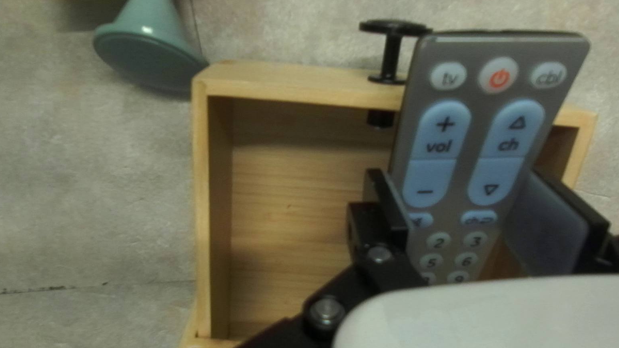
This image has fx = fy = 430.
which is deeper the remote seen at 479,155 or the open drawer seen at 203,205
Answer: open drawer
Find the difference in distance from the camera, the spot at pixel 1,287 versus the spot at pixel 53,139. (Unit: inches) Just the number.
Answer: 1.8
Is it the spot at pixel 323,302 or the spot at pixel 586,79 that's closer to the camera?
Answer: spot at pixel 323,302
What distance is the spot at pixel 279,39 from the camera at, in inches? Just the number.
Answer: 9.0
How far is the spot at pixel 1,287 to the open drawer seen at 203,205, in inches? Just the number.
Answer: 8.8
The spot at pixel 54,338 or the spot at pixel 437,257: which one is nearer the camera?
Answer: spot at pixel 437,257
